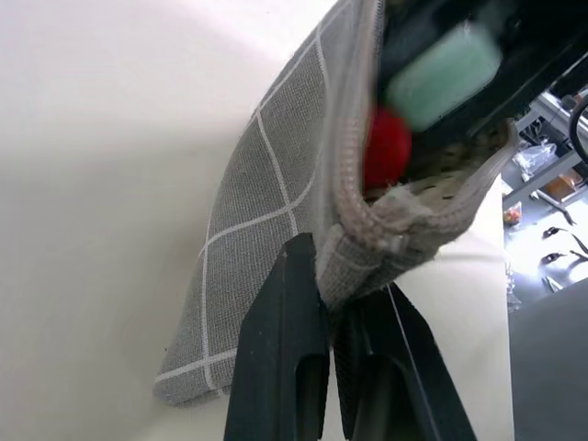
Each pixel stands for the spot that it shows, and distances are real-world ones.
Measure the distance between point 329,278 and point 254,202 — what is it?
0.07 metres

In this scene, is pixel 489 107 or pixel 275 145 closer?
pixel 489 107

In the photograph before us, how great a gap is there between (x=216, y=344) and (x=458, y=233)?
79 millimetres

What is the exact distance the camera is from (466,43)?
0.09 meters

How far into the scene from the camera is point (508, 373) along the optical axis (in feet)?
0.83

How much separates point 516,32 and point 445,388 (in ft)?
0.28

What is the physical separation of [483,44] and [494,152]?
2.6 cm

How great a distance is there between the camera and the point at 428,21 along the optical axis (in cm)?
8.6

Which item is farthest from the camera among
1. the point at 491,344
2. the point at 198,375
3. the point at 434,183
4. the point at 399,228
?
the point at 491,344

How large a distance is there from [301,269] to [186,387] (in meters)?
0.07

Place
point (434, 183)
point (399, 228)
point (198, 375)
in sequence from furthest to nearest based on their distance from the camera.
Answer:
point (198, 375) → point (434, 183) → point (399, 228)

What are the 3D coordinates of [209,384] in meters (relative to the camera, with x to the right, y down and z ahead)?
(-0.026, 0.050, 0.110)

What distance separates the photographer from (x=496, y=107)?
92 millimetres

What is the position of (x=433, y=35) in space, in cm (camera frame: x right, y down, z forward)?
(3.3, -4.5, 8.5)

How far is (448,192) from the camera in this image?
0.241 feet

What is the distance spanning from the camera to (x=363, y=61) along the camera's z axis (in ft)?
0.27

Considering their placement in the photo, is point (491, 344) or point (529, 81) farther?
point (491, 344)

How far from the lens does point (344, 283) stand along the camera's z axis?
63 millimetres

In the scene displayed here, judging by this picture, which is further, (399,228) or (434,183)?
(434,183)

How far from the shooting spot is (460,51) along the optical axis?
0.09m

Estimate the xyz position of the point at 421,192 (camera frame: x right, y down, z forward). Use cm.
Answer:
(2.6, -0.6, 7.4)

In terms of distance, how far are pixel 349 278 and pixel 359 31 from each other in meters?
0.06

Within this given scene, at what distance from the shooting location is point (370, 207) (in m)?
0.06
